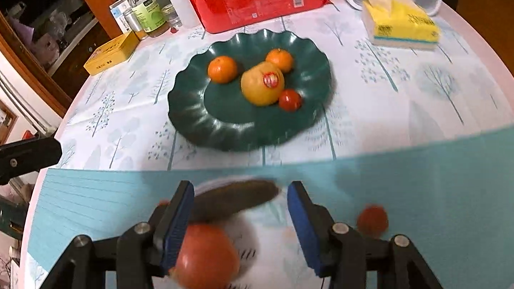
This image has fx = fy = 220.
Question: If both sat the same distance from one lamp, which of the tomato @ (290,101) or the yellow fruit @ (262,83) would cast the larger shadow?
Answer: the yellow fruit

Question: Does the yellow fruit @ (262,83) need a bigger clear spot on the shelf than the tomato @ (290,101) before the robot sets it down?
Answer: yes

